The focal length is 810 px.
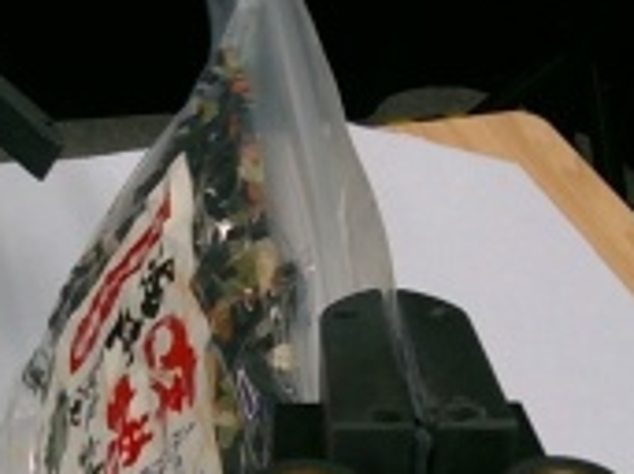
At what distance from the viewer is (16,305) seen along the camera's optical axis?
404 millimetres

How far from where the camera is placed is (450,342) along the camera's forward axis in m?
0.097

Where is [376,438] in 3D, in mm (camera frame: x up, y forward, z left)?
(-20, 77, -6)

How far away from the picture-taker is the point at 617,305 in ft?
1.569

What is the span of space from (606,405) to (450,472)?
1.235ft

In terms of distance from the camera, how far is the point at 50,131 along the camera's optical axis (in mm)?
322

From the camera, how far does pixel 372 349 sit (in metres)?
0.095

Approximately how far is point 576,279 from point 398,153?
0.481 feet

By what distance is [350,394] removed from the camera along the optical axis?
84 millimetres

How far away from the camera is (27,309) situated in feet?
1.324

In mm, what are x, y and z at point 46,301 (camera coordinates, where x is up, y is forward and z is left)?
(-33, 409, 137)

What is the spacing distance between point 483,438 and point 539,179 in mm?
531

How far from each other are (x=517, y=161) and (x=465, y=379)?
533 mm

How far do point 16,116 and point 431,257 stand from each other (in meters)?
0.255

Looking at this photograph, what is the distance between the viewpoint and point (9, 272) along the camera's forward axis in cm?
41.9

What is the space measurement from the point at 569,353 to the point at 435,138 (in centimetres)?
21.3

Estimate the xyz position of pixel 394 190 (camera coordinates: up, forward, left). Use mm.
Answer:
(29, 523, -50)

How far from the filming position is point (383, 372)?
0.089 meters
